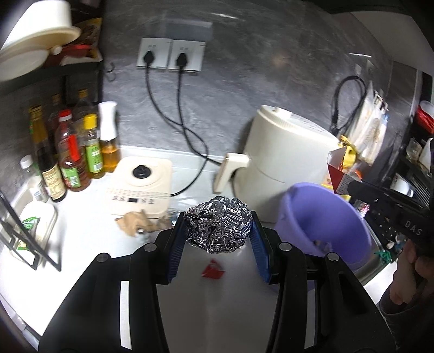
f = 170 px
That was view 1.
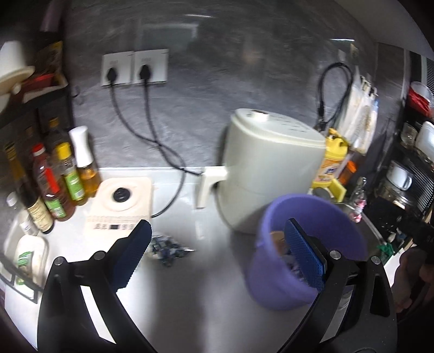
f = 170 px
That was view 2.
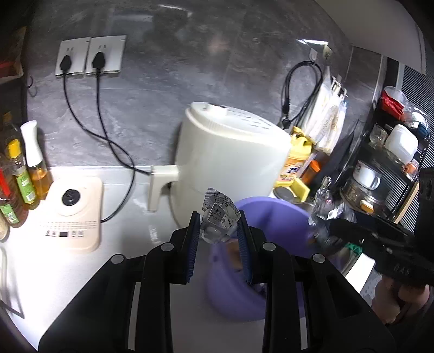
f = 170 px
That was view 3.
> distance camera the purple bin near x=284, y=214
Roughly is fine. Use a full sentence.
The distance from the camera to the purple bin near x=284, y=214 is 27 cm.
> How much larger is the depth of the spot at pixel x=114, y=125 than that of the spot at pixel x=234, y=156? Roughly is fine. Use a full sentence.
The difference in camera distance, the spot at pixel x=114, y=125 minus the spot at pixel x=234, y=156, is 9 cm.
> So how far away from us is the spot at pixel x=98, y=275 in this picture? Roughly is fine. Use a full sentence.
The distance between the lens and the spot at pixel x=98, y=275 is 5 cm.
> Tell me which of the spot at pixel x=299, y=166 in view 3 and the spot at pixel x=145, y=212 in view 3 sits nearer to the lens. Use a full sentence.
Of the spot at pixel x=299, y=166 in view 3 and the spot at pixel x=145, y=212 in view 3, the lower depth value goes to the spot at pixel x=145, y=212 in view 3.
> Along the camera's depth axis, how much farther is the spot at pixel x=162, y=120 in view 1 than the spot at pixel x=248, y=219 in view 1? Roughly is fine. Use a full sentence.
With the spot at pixel x=248, y=219 in view 1 set to zero depth, the spot at pixel x=162, y=120 in view 1 sits at 35 cm.
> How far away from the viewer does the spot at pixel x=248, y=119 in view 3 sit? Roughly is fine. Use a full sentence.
Relative to the camera, the spot at pixel x=248, y=119 in view 3 sits at a depth of 32 cm.
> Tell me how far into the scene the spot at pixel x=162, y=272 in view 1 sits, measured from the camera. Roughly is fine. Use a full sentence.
The depth of the spot at pixel x=162, y=272 in view 1 is 6 cm.
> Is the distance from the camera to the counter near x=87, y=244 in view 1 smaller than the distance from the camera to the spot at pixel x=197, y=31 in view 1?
Yes
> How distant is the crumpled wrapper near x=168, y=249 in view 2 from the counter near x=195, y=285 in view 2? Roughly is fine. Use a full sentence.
A string stretched from the counter near x=195, y=285 in view 2 to the crumpled wrapper near x=168, y=249 in view 2 would measure 9 cm.
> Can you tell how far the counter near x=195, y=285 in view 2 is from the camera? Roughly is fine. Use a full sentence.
The counter near x=195, y=285 in view 2 lies at roughly 27 cm from the camera.
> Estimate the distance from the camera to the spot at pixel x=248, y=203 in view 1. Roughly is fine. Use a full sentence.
The camera sees the spot at pixel x=248, y=203 in view 1 at a depth of 40 cm.
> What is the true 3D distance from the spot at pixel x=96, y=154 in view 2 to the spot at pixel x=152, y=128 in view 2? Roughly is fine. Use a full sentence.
The segment joining the spot at pixel x=96, y=154 in view 2 and the spot at pixel x=152, y=128 in view 2 has a length of 20 cm.
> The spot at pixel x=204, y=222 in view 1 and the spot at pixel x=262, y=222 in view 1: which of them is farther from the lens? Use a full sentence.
Measured from the camera, the farther of the spot at pixel x=204, y=222 in view 1 and the spot at pixel x=262, y=222 in view 1 is the spot at pixel x=262, y=222 in view 1.
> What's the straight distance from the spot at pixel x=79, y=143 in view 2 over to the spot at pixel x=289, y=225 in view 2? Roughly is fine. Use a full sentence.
Between the spot at pixel x=79, y=143 in view 2 and the spot at pixel x=289, y=225 in view 2, the distance is 47 cm.
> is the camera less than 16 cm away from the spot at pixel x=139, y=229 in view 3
No
